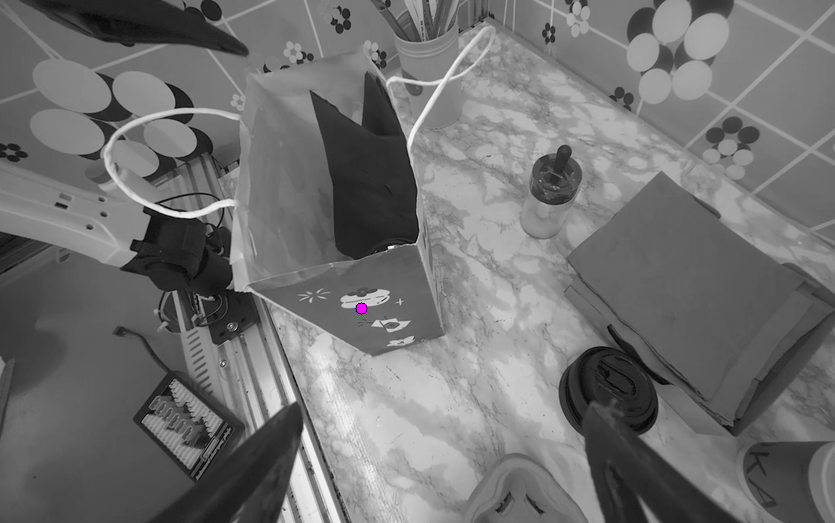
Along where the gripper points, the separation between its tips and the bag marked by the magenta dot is 0.142 m.
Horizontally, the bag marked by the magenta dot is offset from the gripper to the left.
